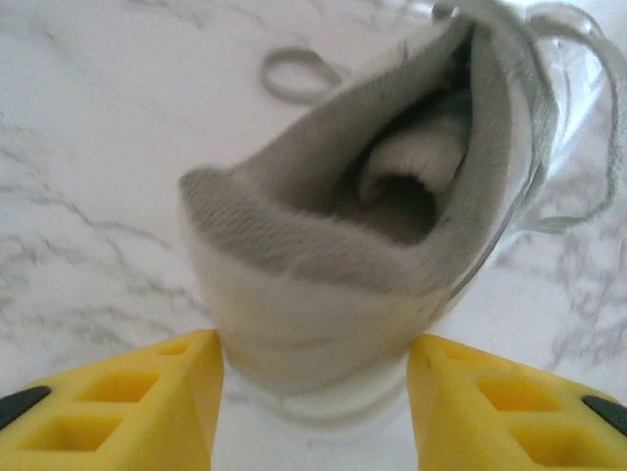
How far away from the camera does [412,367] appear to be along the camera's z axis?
0.294 feet

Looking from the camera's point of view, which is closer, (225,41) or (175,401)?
(175,401)

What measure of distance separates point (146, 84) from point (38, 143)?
0.060 meters

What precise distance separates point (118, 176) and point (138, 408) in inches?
5.71

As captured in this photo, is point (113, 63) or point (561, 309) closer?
point (113, 63)

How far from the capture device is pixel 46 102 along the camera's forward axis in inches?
7.12

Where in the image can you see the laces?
[295, 78]

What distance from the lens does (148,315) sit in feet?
0.524

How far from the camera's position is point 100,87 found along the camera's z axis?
193 mm

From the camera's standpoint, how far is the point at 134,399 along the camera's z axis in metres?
0.074

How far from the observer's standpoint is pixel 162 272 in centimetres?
16.8

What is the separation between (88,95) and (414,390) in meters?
0.198

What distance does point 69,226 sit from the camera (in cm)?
16.3

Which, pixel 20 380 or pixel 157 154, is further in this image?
pixel 157 154

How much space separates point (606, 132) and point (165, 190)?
0.362m

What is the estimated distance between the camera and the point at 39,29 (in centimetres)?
19.4

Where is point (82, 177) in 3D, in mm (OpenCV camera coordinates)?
(-104, -26, 173)

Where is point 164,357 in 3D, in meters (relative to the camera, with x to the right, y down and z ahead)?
(-0.030, 0.025, 0.077)
